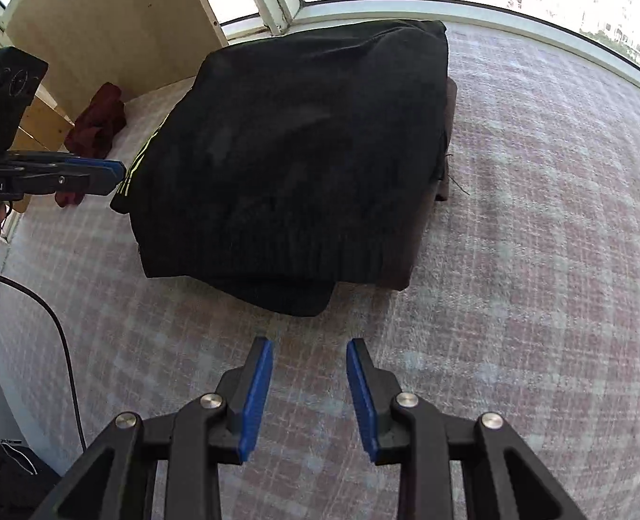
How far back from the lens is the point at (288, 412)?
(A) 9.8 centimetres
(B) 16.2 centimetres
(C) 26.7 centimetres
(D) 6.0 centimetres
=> B
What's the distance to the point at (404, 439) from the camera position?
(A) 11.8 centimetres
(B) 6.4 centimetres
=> B
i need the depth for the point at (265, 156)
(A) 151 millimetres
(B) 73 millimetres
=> A
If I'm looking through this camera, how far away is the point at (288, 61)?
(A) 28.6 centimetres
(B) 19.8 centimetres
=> B
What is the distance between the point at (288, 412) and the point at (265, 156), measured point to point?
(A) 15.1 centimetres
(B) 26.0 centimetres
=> A
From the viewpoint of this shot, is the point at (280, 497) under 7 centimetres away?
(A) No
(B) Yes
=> A
